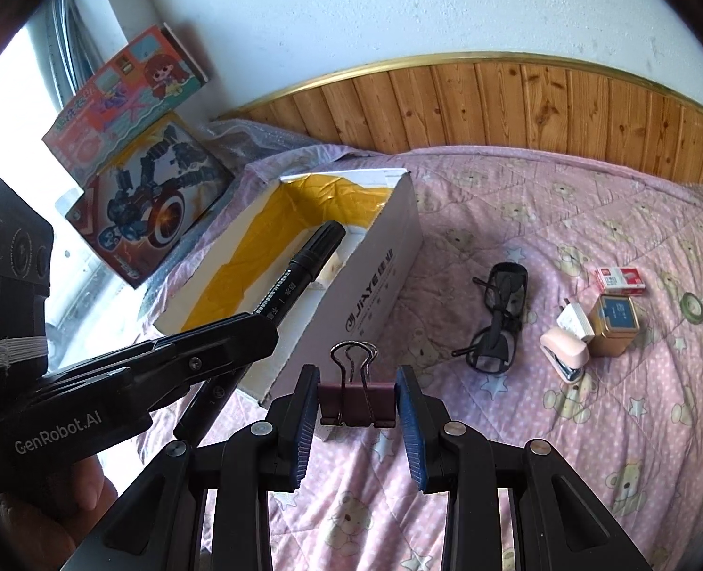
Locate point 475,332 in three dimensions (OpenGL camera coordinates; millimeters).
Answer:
(136, -51, -296)

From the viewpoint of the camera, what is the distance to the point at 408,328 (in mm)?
323

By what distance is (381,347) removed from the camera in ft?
1.065

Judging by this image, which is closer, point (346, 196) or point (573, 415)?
point (573, 415)

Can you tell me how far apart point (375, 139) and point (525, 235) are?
45.1 centimetres

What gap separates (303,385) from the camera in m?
0.102

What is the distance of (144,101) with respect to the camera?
0.553m

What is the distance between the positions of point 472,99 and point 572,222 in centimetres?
31.6

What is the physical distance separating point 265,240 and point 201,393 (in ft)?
1.213

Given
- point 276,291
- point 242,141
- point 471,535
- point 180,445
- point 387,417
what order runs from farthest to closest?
1. point 242,141
2. point 276,291
3. point 387,417
4. point 180,445
5. point 471,535

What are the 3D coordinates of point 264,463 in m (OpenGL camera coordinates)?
(-0.024, -0.049, -0.067)

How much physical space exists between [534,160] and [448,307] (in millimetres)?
418

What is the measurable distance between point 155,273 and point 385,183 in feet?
2.070

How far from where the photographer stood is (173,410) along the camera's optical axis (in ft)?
1.143

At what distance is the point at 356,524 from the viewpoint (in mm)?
200

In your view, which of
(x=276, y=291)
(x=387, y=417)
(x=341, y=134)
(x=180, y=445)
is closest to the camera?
(x=180, y=445)

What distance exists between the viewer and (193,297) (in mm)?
350

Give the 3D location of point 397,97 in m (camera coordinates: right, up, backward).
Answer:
(0.100, 0.415, -0.538)

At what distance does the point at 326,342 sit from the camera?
9.37 inches

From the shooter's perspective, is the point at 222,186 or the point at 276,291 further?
the point at 222,186

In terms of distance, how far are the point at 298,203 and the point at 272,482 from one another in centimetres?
46.1

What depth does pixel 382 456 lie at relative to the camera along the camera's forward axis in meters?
0.236

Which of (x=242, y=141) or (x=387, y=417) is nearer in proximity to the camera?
(x=387, y=417)
